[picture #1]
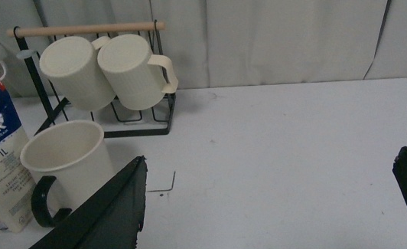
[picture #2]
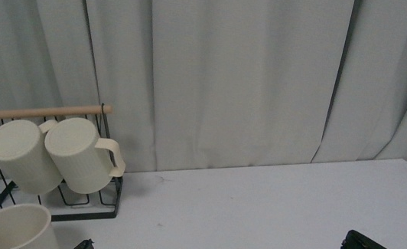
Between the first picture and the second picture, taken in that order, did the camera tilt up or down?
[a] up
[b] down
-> [a] up
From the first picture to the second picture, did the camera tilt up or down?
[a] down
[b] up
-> [b] up
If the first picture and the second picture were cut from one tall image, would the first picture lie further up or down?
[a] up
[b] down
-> [b] down
